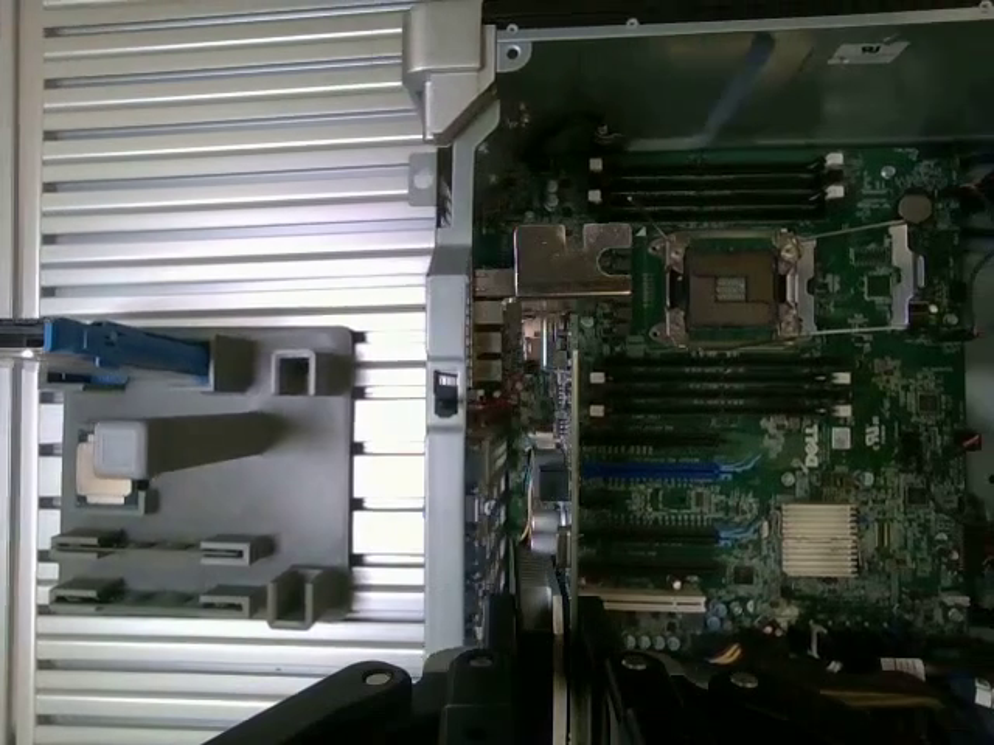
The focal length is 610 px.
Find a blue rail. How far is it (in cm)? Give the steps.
Location: (126, 349)
Edges: (123, 368), (129, 326)
Size in pixels = sqrt((129 - 123)**2 + (368 - 326)**2) = 42 px
True size ~ 2.3 cm
Depth = focal length * true size / size in pixels = 610 * 2.3 / 42 = 33.4 cm
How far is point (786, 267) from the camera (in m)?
0.38
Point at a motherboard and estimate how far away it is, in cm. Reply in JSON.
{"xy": [777, 467], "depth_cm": 38.6}
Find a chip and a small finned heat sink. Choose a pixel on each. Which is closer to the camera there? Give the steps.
Chip: pixel (117, 463), depth ~ 29.5 cm
Small finned heat sink: pixel (819, 537), depth ~ 37.2 cm
Comparison: 29.5 < 37.2
Answer: chip
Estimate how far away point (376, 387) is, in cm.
43.6
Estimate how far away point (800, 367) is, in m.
0.38
